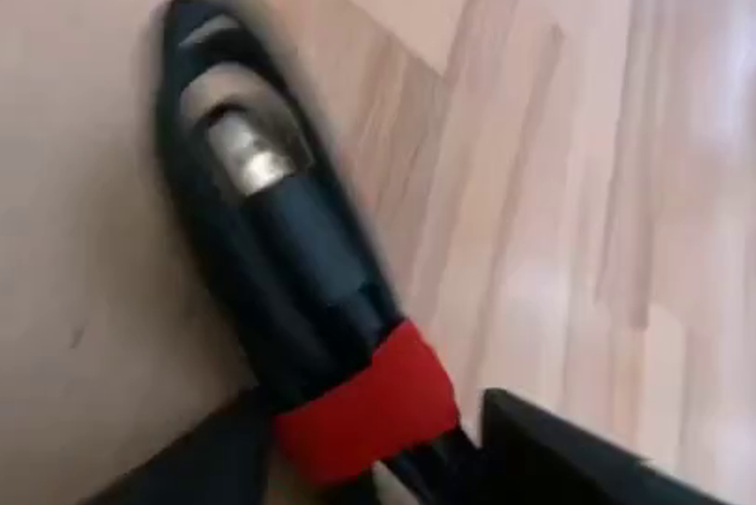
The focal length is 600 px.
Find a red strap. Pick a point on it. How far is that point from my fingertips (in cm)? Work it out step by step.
Where the fingertips would meet: at (381, 411), depth ≈ 10.9 cm
Red strap: at (365, 401), depth ≈ 9.0 cm
Forward = object depth - fingertip depth = 9.0 - 10.9 = -1.9 cm
Right of the fingertips ≈ -0.4 cm
Down from the fingertips ≈ -0.5 cm
Straight-line distance = √(forward² + right² + down²) = √((-1.9)² + (-0.4)² + (-0.5)²) = 2.0 cm
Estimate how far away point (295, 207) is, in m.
0.090
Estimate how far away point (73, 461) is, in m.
0.091
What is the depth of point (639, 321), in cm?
18.1
